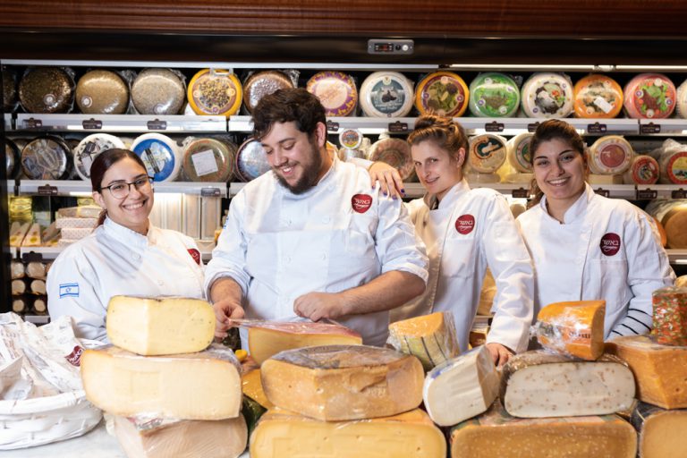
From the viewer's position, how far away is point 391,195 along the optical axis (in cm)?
195

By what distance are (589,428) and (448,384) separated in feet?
0.85

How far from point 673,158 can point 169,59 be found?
307 cm

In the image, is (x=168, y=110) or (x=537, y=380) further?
(x=168, y=110)

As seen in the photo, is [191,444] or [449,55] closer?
[191,444]

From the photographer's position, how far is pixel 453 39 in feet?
11.5

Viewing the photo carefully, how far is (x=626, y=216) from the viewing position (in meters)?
2.10

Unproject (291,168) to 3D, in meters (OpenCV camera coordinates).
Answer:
(-0.16, -0.18, 1.84)

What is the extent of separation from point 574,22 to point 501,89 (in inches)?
20.8

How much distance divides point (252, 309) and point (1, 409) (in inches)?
35.3

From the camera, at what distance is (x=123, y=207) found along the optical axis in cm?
213

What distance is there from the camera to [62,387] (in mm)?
1385

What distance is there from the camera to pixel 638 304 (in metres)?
2.03

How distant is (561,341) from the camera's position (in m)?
1.16

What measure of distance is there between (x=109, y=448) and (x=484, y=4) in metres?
3.04

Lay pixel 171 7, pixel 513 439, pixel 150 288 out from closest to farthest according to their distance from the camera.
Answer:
1. pixel 513 439
2. pixel 150 288
3. pixel 171 7

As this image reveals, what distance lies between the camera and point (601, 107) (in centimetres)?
369

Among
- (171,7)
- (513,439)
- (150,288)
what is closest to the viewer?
(513,439)

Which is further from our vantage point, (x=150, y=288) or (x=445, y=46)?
(x=445, y=46)

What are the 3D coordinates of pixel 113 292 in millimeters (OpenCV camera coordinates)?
(-750, 208, 2008)

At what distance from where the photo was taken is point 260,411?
1222 mm

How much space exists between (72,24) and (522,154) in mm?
2641

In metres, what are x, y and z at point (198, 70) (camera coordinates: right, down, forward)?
(-0.96, -1.05, 4.08)
